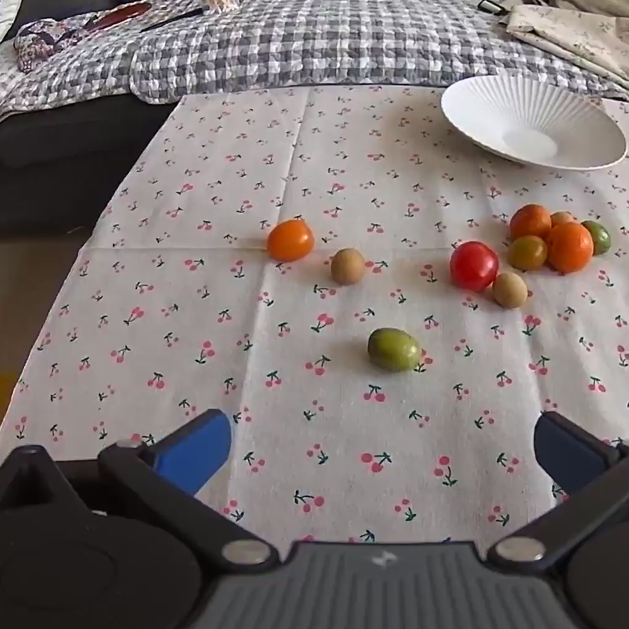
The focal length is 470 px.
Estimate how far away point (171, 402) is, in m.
0.29
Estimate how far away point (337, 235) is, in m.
0.39
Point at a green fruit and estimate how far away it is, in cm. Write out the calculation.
Position in the image: (393, 349)
Endpoints: (367, 350), (421, 350)
Size in pixels = 421 - 367 = 54 px
Real size ~ 3.5 cm
Depth = focal length * real size / size in pixels = 470 * 3.5 / 54 = 30.5 cm
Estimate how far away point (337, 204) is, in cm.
41.8
